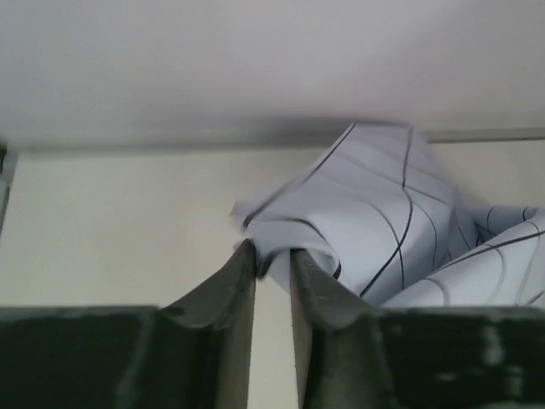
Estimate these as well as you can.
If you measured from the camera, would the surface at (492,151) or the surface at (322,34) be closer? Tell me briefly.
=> Should be the surface at (322,34).
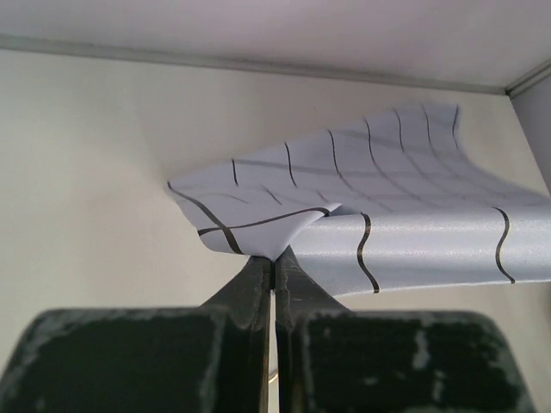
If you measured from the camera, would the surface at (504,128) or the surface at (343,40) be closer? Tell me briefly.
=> Should be the surface at (343,40).
